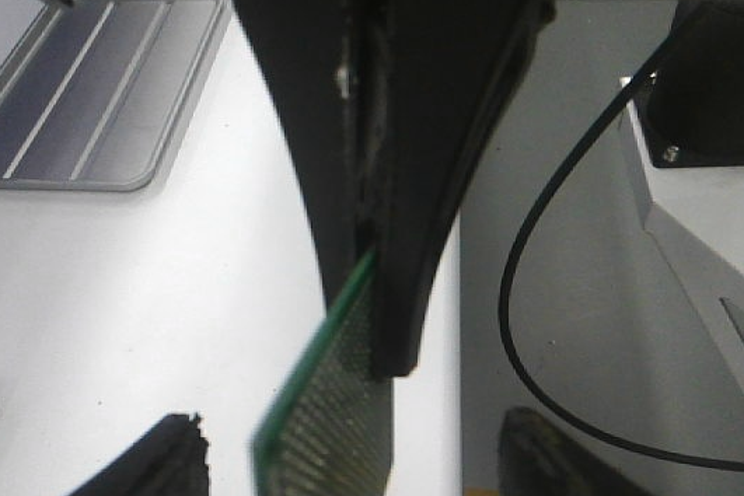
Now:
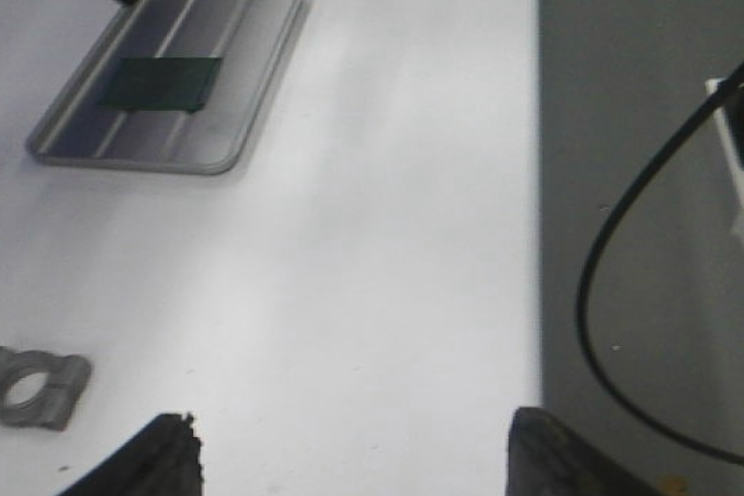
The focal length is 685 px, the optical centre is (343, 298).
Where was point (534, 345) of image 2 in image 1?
[460, 356]
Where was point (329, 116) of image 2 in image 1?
[251, 127]
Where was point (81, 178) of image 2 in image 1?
out of view
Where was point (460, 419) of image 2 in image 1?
hidden
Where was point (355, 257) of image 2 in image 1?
[276, 272]
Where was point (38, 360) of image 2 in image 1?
out of view
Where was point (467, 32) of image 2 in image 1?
hidden
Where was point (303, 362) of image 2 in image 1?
[221, 387]
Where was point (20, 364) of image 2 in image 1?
out of view
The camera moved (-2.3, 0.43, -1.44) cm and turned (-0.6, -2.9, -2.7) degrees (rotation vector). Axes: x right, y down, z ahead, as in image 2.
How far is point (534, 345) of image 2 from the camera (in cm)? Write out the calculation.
Match in image 1: (460, 356)
Lens distortion: small
With the camera's turn undone = (460, 356) rotated by (0.6, 2.9, 2.7) degrees = (493, 356)
Shift in x = 493 - 534 = -41 px
Pixels from centre = 493 - 343 = 150 px
Depth = (focal length * move right - pixels from centre * move ahead) / shift = (685 * (-2.3) - 150 * (-1.44)) / (-41) = (-1575.5 - (-216)) / (-41) = -1359.5 / (-41) = 33.2 cm
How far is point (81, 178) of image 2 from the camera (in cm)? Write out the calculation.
Match in image 1: out of view, so can't triangulate
Depth ~ 44.6 cm
